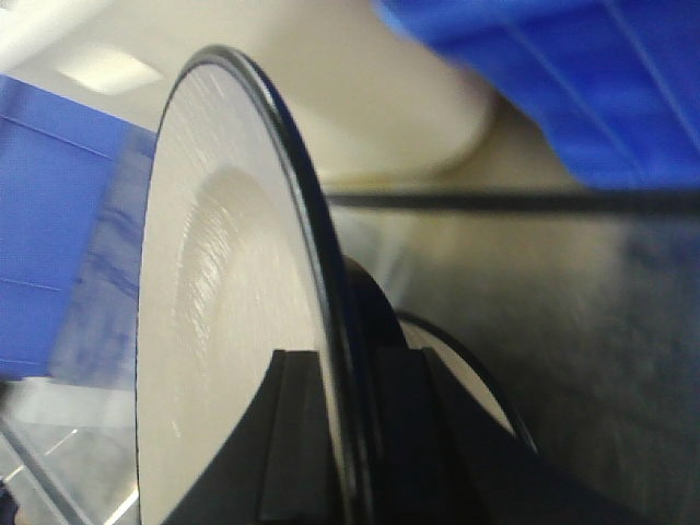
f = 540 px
**Question:** Which one is closer up, the surface at <316, 212> or the surface at <413, 330>?
**Answer:** surface at <316, 212>

**Question:** Which one is closer up, the surface at <35, 345> or the surface at <229, 421>?
**Answer:** surface at <229, 421>

**Question:** Which one is closer up, the surface at <8, 333> or the surface at <238, 383>?
**Answer:** surface at <238, 383>

**Question:** Say how far the surface at <413, 330> is from the surface at <316, 212>. Give it in centimetres. Just the number.
**Answer:** 23.0

**Question:** What's the depth of the surface at <338, 323> in this frame? Give it in centimetres. Just the number.
**Answer:** 9.1

**Question:** how far the surface at <338, 323> from the surface at <35, 345>
Give it in centimetres. Just the number.
**Answer:** 73.5

